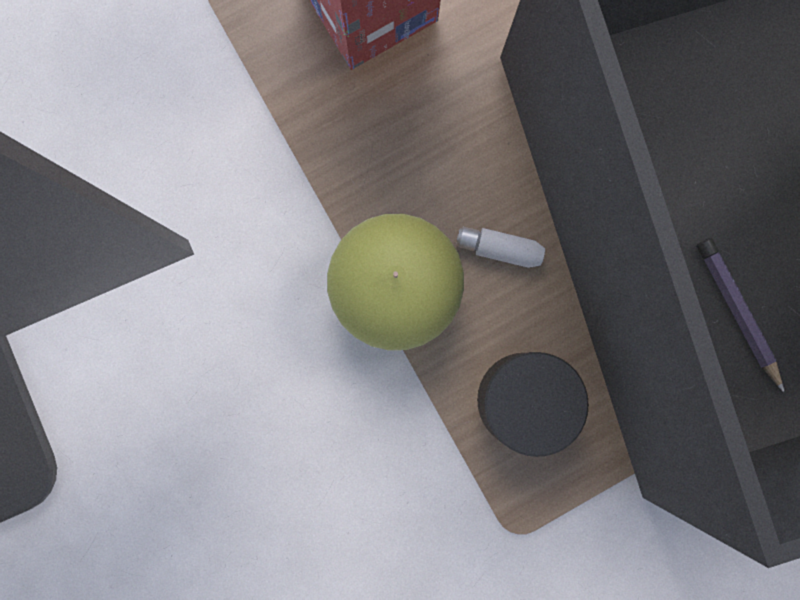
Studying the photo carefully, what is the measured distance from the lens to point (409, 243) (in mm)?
442

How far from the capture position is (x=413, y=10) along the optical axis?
19.13 inches

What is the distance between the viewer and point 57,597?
0.499 metres

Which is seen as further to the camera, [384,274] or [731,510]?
[384,274]

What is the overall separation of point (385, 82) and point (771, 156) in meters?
0.257

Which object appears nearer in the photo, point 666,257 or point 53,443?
point 666,257

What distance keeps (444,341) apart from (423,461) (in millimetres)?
78

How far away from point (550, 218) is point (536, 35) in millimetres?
127

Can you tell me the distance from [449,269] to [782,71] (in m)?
0.270

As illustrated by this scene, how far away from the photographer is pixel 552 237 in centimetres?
51.6

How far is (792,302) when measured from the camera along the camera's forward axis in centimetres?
51.1

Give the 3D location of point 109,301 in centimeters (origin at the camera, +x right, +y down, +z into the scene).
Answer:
(-18.8, 0.1, 51.3)

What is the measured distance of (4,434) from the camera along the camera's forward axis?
49.7 cm

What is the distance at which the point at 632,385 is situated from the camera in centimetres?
45.0

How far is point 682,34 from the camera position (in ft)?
1.716

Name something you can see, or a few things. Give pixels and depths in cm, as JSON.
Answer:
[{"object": "cylinder", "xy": [533, 403], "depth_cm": 46.3}, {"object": "plug", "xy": [501, 246], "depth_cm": 49.7}]

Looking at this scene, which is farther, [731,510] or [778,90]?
[778,90]

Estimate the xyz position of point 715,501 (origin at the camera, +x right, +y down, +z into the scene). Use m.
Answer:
(0.148, 0.095, 0.373)
